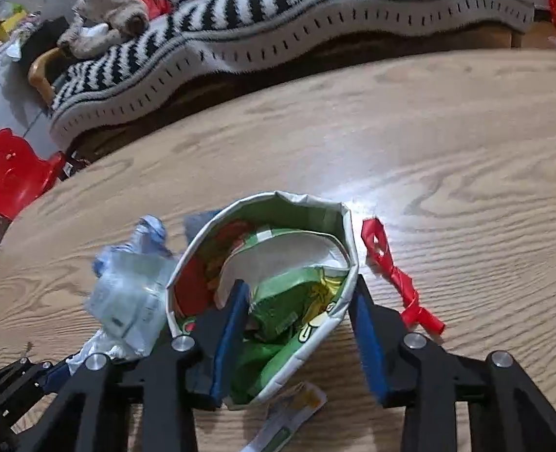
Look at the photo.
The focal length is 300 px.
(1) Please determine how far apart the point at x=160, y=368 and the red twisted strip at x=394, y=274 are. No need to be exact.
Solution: 6 in.
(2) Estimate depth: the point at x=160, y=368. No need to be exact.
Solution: 3 in.
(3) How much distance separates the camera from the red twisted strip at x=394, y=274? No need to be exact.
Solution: 7 in.
